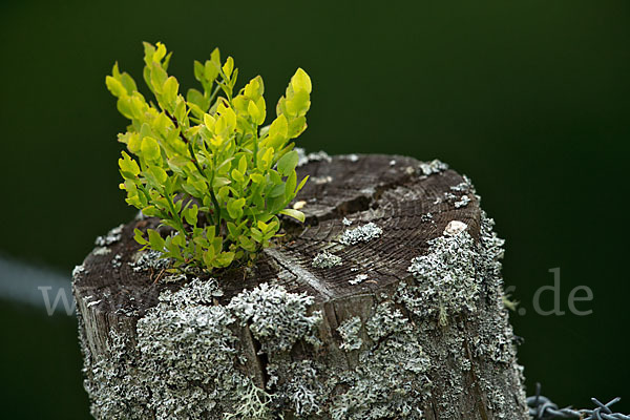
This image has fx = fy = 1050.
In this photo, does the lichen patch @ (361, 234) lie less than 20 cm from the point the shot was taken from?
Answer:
No
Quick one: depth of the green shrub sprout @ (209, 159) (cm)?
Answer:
40 cm
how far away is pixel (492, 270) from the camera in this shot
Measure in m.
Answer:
0.43 m
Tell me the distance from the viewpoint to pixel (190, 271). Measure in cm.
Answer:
43 cm
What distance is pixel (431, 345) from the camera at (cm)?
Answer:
40 cm
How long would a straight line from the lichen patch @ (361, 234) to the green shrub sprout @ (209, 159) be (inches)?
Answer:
3 in
